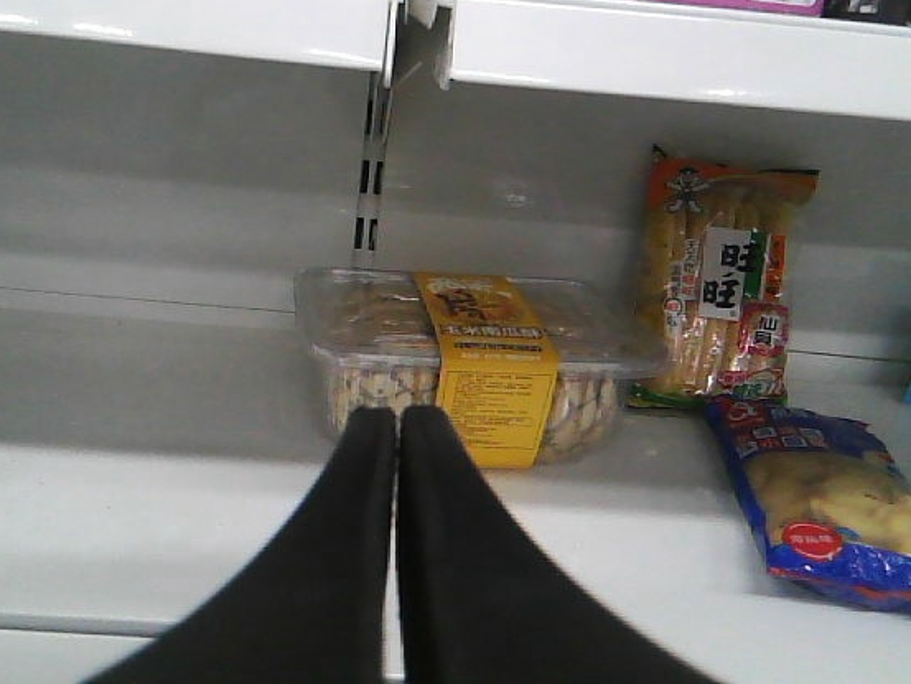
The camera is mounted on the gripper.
Question: What's the spatial distance between the blue bag and the orange cracker packet?
Answer: roughly 0.203 metres

Question: how wide is the yellow label, more than 0.1 metres? Reply YES or NO.
Answer: NO

Question: From where this photo was taken, how far away is the yellow label?
Answer: roughly 0.504 metres

